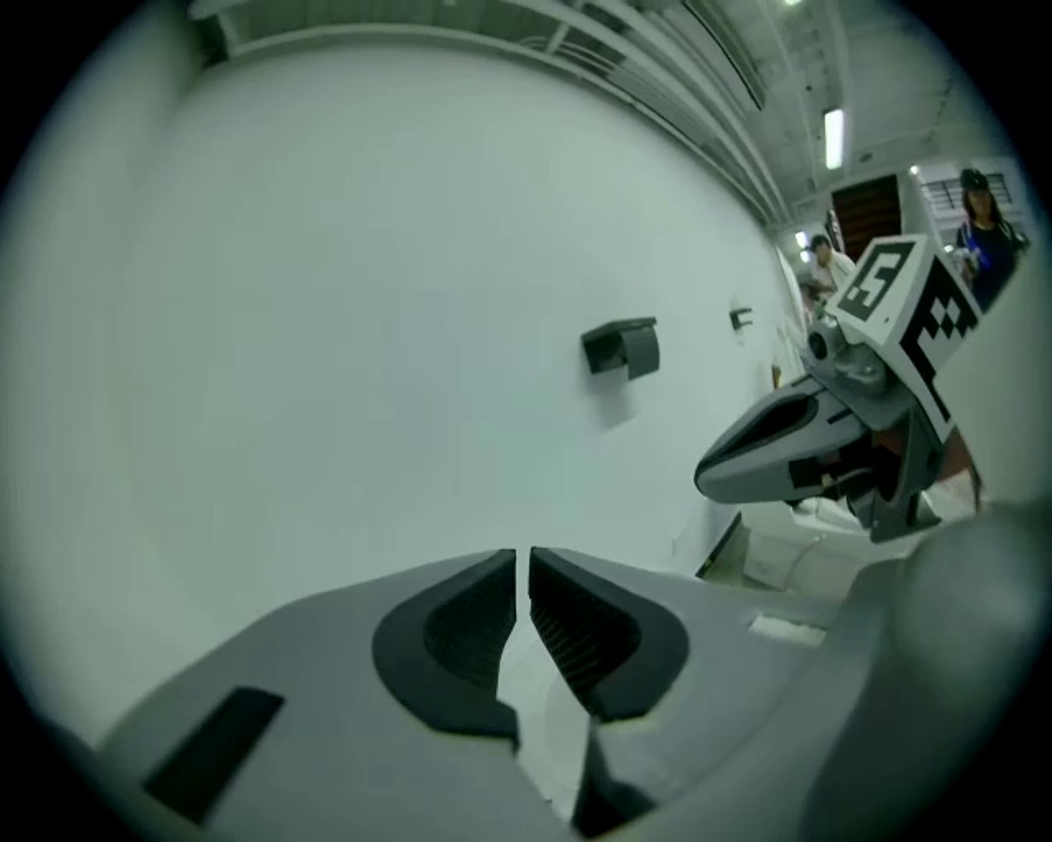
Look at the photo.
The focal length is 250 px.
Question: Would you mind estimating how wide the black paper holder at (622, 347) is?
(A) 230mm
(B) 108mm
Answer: (B) 108mm

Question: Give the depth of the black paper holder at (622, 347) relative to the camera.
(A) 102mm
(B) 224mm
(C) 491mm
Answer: (C) 491mm

